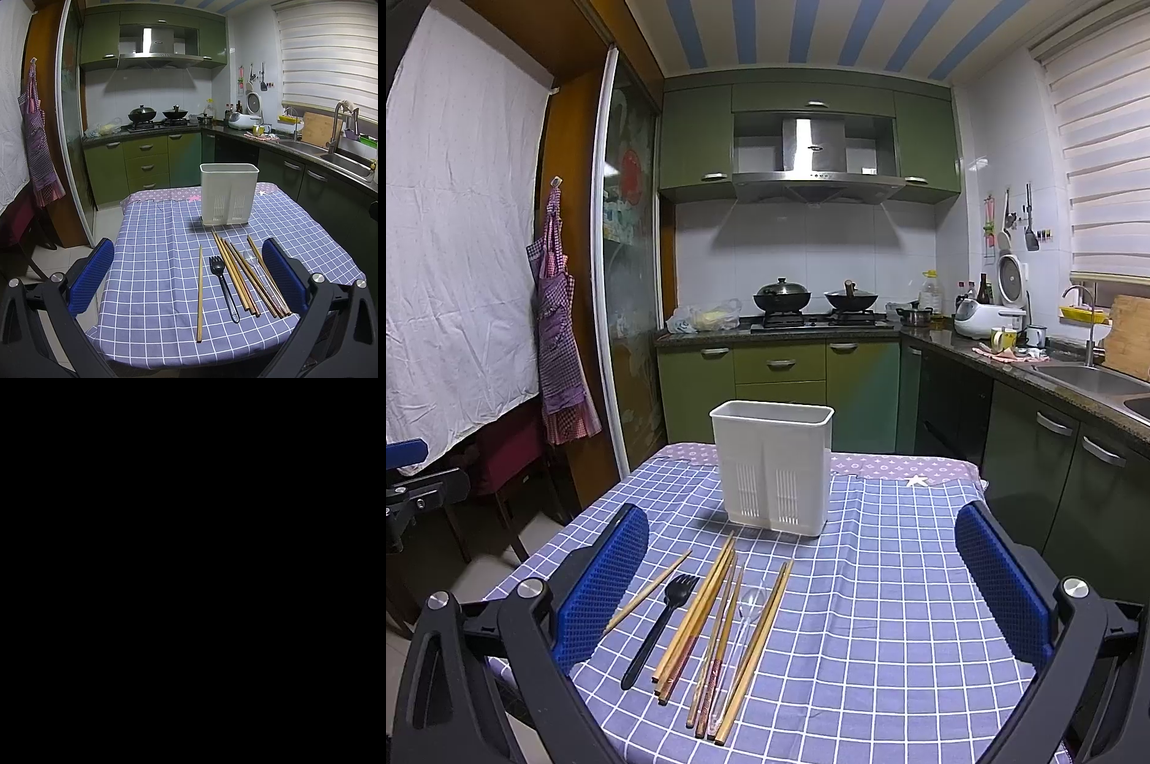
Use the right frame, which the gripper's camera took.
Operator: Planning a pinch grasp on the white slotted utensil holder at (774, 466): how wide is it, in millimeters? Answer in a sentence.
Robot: The white slotted utensil holder at (774, 466) is approximately 141 mm in width.
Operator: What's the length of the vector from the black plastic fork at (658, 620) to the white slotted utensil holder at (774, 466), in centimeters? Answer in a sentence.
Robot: The vector from the black plastic fork at (658, 620) to the white slotted utensil holder at (774, 466) has a length of 22.3 cm.
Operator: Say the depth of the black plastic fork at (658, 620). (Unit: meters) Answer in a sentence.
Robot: The distance between the lens and the black plastic fork at (658, 620) is 0.319 m.
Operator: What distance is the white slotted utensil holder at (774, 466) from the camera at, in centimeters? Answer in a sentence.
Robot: In this image, the depth of the white slotted utensil holder at (774, 466) is roughly 44.4 cm.
